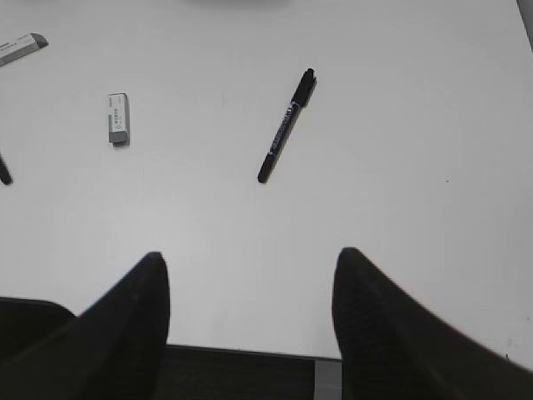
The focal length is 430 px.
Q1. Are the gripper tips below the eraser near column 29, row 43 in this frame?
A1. Yes.

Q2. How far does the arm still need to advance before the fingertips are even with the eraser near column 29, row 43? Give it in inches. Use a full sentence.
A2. Projected onto the approach axis, the distance from the fingertips to the eraser near column 29, row 43 comes to 14.7 in.

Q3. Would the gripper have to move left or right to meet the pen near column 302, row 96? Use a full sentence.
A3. In the photo, the pen near column 302, row 96 is found to the right of the gripper.

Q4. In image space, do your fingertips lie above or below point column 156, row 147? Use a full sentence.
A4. In the picture, the fingertips are below point column 156, row 147.

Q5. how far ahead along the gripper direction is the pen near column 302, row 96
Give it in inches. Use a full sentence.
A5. Measured along the approach axis, the fingertips are short of the pen near column 302, row 96 by 12.3 in.

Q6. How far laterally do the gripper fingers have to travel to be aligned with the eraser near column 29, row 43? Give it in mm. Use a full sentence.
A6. Compared with the fingertips, the eraser near column 29, row 43 sits off to the side by 221 mm left.

